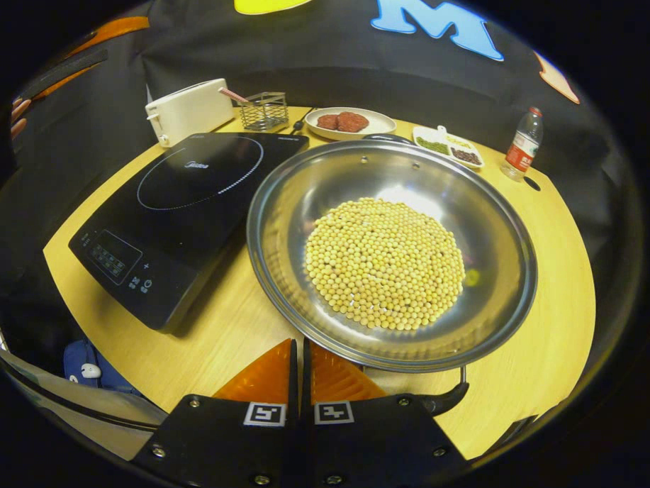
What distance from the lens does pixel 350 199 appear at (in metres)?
0.274

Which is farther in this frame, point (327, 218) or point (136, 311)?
point (327, 218)

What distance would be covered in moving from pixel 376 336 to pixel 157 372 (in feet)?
0.702

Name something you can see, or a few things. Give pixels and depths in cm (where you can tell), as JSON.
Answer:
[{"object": "white toaster", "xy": [188, 111], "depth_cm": 38.3}, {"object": "blue bag", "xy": [86, 359]}, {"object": "wire basket", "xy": [263, 111]}, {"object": "small divided dish", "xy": [455, 144], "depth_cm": 43.5}, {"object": "bottle", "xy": [519, 149]}, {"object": "black induction cooktop", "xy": [188, 200], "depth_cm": 22.9}]

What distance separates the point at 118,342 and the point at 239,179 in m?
0.273

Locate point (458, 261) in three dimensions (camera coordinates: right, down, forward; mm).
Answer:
(152, 21, 226)

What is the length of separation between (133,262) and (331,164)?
25.3 cm

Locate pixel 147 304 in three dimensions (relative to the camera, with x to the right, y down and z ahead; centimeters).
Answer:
(-14.9, 5.9, 14.4)

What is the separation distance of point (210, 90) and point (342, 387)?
681 millimetres

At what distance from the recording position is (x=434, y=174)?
0.260 meters

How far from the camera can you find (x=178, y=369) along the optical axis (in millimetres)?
151

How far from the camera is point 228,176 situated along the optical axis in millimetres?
260

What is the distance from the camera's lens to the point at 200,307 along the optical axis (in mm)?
199

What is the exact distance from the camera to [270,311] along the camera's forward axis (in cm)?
20.5

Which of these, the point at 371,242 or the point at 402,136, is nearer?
the point at 371,242

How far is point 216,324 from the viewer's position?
19.0cm

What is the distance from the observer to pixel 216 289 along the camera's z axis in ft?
0.702

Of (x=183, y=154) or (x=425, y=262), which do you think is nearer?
(x=425, y=262)
